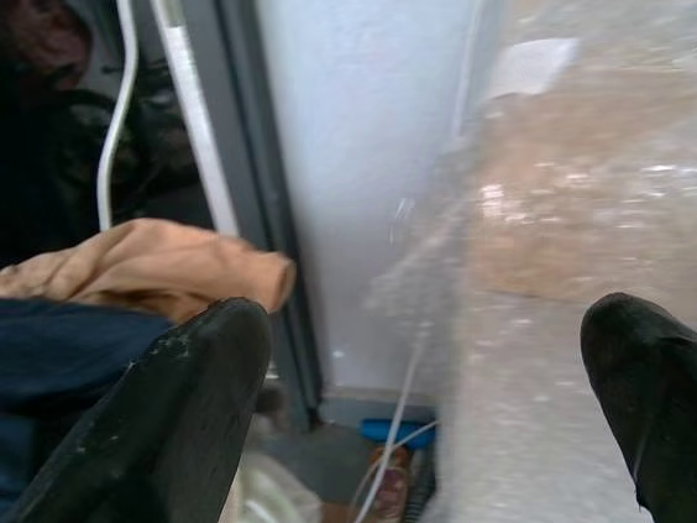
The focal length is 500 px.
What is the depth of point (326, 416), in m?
0.910
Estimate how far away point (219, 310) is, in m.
0.089
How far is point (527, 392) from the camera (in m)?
0.210
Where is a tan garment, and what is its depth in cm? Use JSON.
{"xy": [150, 260], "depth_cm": 37.9}
